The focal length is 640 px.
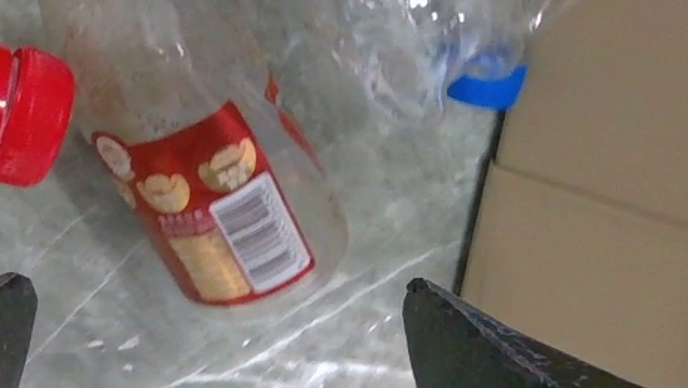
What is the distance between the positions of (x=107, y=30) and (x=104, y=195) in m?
0.07

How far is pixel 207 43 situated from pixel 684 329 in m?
0.18

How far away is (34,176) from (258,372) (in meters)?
0.15

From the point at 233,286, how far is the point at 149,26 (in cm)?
7.2

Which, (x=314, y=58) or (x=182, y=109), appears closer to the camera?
(x=182, y=109)

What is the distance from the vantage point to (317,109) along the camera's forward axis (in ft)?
0.78

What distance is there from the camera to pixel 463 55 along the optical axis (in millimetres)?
188

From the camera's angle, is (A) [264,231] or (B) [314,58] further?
(B) [314,58]

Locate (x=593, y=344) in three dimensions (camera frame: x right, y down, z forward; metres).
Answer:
(0.091, 0.056, 0.253)

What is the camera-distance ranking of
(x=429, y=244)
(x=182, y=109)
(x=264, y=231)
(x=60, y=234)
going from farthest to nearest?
(x=429, y=244), (x=60, y=234), (x=264, y=231), (x=182, y=109)

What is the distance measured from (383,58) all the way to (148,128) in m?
0.07

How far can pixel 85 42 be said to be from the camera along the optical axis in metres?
0.14

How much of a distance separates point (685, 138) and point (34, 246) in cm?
20.7

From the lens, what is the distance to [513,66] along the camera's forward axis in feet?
0.80

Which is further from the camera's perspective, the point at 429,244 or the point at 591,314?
the point at 429,244

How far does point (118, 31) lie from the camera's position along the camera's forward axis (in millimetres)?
139

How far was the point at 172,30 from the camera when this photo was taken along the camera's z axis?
143 mm

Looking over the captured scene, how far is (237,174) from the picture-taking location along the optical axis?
15.7 centimetres

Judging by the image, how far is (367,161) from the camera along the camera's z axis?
0.855ft

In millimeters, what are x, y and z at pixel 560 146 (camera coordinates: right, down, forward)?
(82, -18, 264)

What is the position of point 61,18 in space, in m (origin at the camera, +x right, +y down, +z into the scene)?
(-0.065, -0.041, 0.140)

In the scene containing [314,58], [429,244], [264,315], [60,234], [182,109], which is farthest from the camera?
[429,244]

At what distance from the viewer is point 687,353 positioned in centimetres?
22.3
